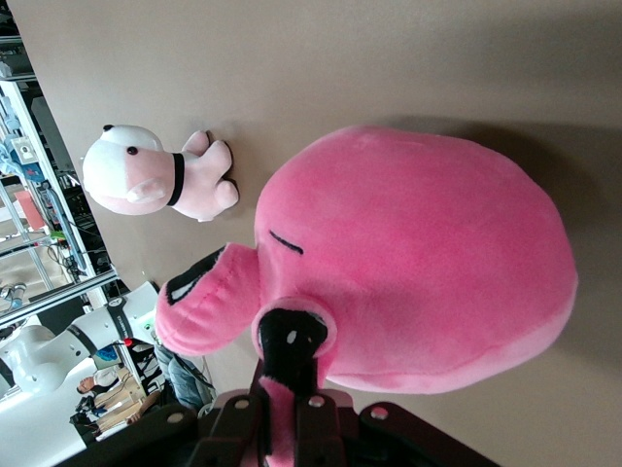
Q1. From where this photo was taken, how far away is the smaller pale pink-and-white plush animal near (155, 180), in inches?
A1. ~17.7 in.

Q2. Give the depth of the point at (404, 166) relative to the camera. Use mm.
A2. ~162 mm.

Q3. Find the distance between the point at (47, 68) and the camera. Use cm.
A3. ~120.1 cm.

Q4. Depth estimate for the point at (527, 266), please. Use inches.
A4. ~5.9 in.

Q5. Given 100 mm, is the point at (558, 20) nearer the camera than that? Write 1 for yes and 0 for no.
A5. 0

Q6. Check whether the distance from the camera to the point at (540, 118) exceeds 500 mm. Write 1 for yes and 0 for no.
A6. 0

